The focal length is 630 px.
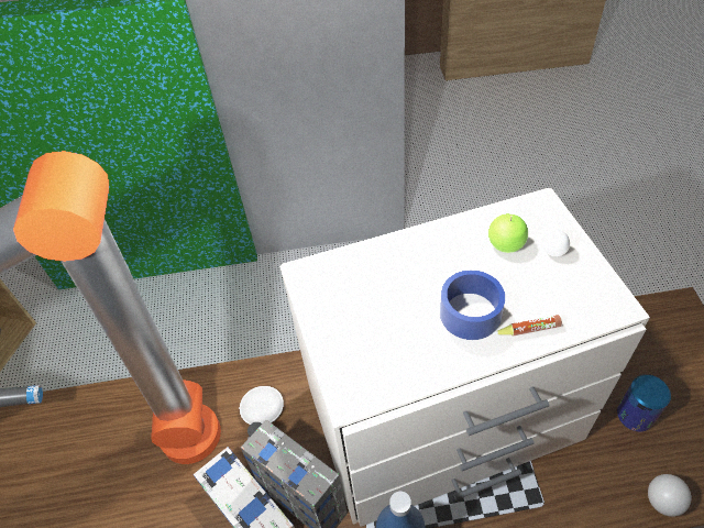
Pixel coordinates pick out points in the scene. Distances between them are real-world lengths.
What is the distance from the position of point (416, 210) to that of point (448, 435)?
1663mm

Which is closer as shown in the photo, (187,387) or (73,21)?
(187,387)

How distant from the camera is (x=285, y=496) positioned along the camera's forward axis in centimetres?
109.6

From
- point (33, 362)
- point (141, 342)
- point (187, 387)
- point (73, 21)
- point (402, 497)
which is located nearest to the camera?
point (402, 497)

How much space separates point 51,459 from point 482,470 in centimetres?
84.7

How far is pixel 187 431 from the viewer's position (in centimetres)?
116.8

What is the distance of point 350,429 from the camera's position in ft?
2.75

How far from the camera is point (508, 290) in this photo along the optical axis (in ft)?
3.13

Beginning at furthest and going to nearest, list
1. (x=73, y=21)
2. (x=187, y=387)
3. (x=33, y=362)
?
(x=33, y=362)
(x=73, y=21)
(x=187, y=387)

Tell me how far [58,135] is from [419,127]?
1553 millimetres

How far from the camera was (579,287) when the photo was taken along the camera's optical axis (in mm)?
949

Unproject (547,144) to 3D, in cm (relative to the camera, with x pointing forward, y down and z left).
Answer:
(275.0, -53.6, -87.5)

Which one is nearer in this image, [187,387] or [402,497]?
[402,497]

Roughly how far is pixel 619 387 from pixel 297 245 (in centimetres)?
142.1

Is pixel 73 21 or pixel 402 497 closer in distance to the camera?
pixel 402 497

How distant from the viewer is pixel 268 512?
1.11 meters

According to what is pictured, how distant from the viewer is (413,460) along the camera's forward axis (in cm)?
98.5

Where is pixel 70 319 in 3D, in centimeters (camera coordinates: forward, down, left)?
(230.7, 19.8, 100.0)

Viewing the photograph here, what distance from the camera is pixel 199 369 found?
1.39 metres

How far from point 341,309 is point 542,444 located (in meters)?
0.50

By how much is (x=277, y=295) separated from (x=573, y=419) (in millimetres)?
1390

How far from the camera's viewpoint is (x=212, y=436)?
4.106ft

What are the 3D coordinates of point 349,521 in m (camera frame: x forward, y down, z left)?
(1.161, 0.478, 0.004)
